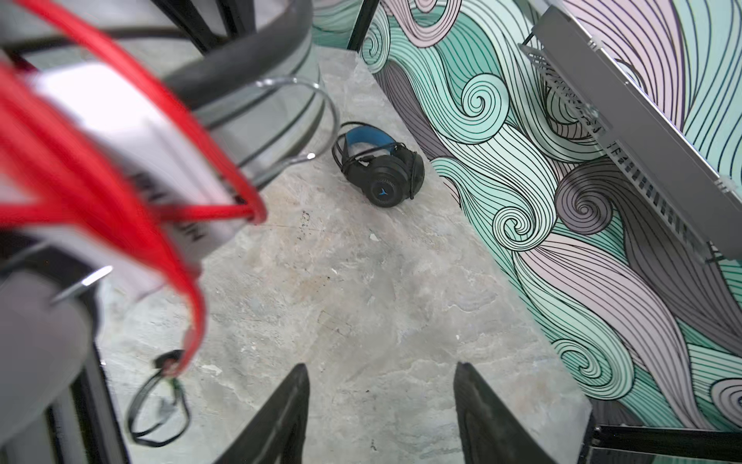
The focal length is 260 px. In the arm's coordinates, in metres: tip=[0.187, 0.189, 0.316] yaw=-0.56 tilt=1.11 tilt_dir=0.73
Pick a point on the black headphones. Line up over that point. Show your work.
Black headphones: at (390, 178)
Spot straight below the gripper: (259, 399)
Offset right in the image ~ 0.149 m
Offset up in the image ~ 0.340 m
Image right, in the arm's axes = (cos(yaw), sin(yaw)) = (cos(-0.56), sin(-0.56)) = (0.847, -0.531)
Image up, in the arm's axes = (-sin(yaw), cos(yaw)) = (0.531, 0.847)
Move = offset right * image right + offset up * image up = 0.149 * (0.847, -0.531) + 0.340 * (0.531, 0.847) = (0.307, 0.209) m
New position = tip + move = (0.187, 0.189) + (0.307, 0.209) = (0.494, 0.398) m
Length of the move = sqrt(0.307**2 + 0.209**2) = 0.371 m
Already lined up (within 0.02 m)? 0.371 >= 0.02, so no
